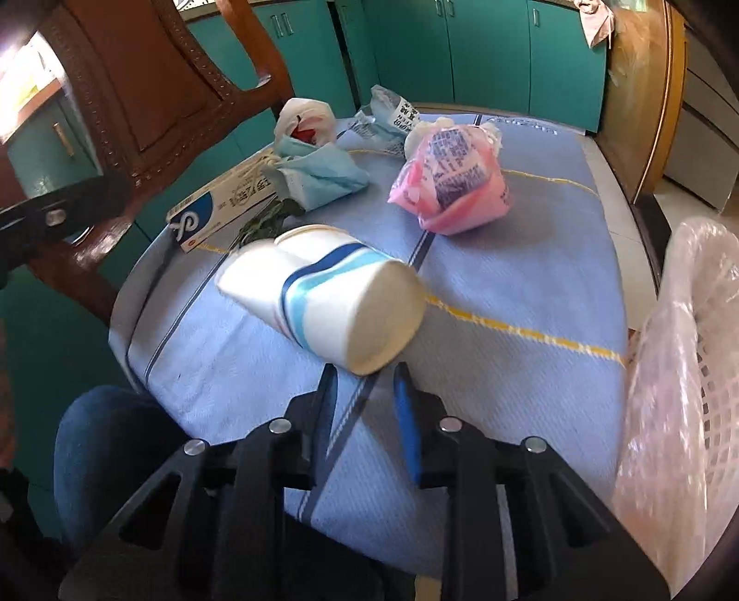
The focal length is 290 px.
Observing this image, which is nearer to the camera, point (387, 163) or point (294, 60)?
point (387, 163)

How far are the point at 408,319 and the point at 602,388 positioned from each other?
4.27 inches

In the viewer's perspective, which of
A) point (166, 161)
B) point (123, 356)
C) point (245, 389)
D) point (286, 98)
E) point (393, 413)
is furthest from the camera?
point (286, 98)

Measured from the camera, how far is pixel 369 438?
0.387ft

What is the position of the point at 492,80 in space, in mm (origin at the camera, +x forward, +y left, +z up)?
(1022, -653, 1126)

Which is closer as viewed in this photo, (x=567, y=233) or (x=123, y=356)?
(x=567, y=233)

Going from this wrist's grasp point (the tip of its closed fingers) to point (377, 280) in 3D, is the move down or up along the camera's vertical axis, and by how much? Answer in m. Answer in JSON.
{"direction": "up", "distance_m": 0.044}

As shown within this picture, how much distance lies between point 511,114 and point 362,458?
1682 millimetres

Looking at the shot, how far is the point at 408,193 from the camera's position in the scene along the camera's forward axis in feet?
0.460

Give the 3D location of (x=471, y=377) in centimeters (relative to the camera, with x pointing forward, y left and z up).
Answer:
(12.3, -5.0, -3.6)

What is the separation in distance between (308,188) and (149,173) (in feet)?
0.575

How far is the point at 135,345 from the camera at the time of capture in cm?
18.7

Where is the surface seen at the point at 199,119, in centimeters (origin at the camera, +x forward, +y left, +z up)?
(23.1, 18.6, 20.3)

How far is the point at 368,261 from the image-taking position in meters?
0.122

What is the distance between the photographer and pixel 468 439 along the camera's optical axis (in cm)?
7.0

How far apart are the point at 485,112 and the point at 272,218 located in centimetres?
156.4

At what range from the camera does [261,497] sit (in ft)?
0.165

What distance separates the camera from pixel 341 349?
0.115 m

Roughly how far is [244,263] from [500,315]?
138 millimetres

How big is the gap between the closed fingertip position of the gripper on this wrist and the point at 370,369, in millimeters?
5

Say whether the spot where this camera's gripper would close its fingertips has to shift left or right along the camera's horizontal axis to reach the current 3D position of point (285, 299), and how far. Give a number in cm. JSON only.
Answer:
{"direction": "left", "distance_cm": 3.6}

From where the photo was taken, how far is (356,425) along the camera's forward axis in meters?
0.123

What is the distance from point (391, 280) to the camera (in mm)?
121

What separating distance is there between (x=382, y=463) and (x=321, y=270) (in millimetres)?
89

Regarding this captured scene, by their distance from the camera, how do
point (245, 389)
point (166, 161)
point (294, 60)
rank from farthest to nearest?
point (294, 60) → point (166, 161) → point (245, 389)

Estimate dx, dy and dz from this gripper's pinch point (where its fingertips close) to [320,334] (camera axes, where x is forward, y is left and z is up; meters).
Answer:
(-0.013, 0.020, 0.022)

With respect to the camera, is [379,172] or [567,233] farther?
[379,172]
